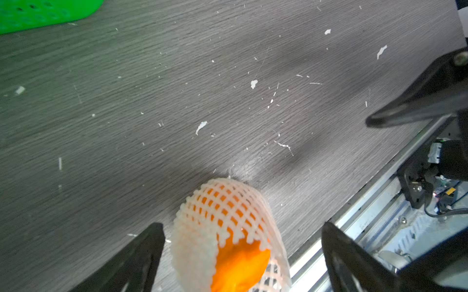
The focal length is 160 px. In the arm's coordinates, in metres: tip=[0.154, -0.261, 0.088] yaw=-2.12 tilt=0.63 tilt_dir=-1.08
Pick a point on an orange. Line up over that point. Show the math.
Orange: pixel (240, 267)
Spot straight below the gripper: (230, 222)
Error right in the image ~ 0.003 m
Error up in the image ~ -0.023 m
Image right, in the arm's axes = (cos(yaw), sin(yaw)) = (cos(-2.12), sin(-2.12)) = (-0.522, -0.853)
Image up, in the arm's axes = (-sin(yaw), cos(yaw)) = (0.853, -0.522)
Move = error right * image right + error up * image up = 0.003 * (-0.522, -0.853) + (-0.023) * (0.853, -0.522) = (-0.021, 0.009) m
New position = tip + move = (0.154, -0.261) + (-0.021, 0.009) = (0.133, -0.252) m
Distance to move = sqrt((-0.021)**2 + 0.009**2) = 0.023 m
Lined up to begin with (within 0.02 m)? 0.023 >= 0.02, so no
